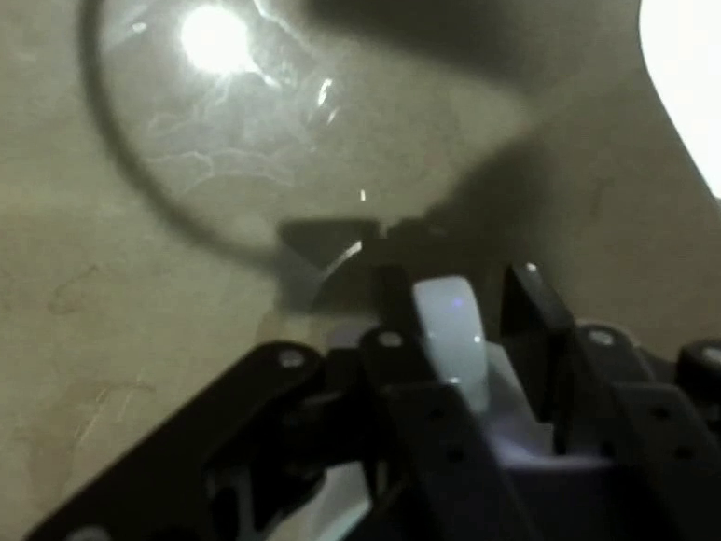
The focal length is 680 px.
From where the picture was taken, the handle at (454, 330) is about 150 millimetres away.
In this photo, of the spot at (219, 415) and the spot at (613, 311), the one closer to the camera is the spot at (219, 415).
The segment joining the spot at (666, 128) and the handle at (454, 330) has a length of 88 millimetres.
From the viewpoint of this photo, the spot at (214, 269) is 196 millimetres away.
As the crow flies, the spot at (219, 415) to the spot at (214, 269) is 98 millimetres.
